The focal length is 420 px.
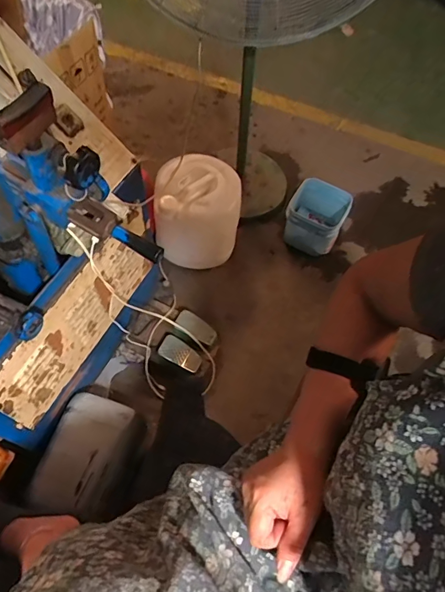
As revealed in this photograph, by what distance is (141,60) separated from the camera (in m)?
2.226

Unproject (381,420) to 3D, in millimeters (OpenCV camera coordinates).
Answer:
(117, 92, 306)

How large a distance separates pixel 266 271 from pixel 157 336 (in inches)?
19.68

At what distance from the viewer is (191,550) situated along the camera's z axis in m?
0.467

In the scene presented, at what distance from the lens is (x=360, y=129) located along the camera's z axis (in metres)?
2.061

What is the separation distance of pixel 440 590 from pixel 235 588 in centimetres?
23.8

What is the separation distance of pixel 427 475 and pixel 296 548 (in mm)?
197

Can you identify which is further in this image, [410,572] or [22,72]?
[22,72]

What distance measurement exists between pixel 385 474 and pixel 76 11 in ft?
4.327

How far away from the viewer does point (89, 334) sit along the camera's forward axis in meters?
1.103

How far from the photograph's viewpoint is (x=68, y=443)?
1.097m

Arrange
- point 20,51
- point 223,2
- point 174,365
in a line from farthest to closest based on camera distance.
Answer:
point 174,365
point 223,2
point 20,51

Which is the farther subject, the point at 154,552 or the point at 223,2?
the point at 223,2

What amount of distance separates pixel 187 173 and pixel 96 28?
477 millimetres

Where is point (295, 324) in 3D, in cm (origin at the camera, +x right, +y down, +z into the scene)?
(28.7, 11.1, 164.0)

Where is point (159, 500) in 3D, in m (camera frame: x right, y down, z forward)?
(-0.108, 0.349, 0.711)

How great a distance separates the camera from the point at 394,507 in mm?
279

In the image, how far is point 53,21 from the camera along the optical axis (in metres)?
1.130

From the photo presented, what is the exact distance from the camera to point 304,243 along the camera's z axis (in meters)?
1.675

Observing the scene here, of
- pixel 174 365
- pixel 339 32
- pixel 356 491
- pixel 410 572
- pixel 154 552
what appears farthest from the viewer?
pixel 339 32

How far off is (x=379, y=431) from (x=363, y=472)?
38 millimetres

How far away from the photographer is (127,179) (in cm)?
99.0

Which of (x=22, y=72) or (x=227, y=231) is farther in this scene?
(x=227, y=231)
